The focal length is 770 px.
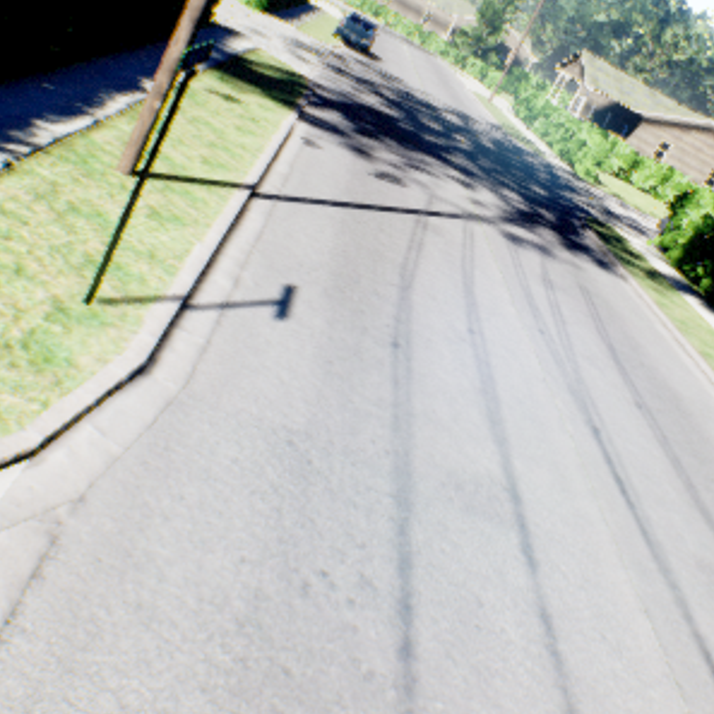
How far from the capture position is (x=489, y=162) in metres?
25.0

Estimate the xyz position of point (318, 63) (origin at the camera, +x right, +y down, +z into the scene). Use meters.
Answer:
(-1.31, -10.34, 26.53)

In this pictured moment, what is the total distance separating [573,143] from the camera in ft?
125

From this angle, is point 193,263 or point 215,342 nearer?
point 215,342

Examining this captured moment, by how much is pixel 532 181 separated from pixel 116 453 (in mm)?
22631

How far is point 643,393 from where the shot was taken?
1125 cm

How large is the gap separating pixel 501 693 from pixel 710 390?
31.9 feet

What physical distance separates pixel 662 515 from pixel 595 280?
9.44 meters

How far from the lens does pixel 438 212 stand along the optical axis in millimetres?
15385

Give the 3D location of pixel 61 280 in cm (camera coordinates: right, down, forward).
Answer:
(-233, -70, 691)

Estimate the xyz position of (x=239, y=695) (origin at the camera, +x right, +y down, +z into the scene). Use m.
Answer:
(-0.52, 1.64, 4.40)

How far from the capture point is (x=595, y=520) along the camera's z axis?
7.38m

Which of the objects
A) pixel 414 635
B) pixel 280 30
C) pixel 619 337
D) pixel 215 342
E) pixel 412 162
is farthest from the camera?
pixel 280 30

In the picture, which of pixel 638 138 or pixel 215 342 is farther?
pixel 638 138

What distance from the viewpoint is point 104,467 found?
5.39 meters

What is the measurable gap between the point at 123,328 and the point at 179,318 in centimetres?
80

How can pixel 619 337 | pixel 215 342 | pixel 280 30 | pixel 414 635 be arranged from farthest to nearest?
1. pixel 280 30
2. pixel 619 337
3. pixel 215 342
4. pixel 414 635

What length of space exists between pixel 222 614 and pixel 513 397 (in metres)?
5.02

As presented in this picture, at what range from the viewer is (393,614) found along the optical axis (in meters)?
5.29

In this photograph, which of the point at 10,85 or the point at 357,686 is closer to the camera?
the point at 357,686

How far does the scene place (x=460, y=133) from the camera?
28267 mm

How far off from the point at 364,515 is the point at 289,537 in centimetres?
71

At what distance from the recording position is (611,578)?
6.66 metres
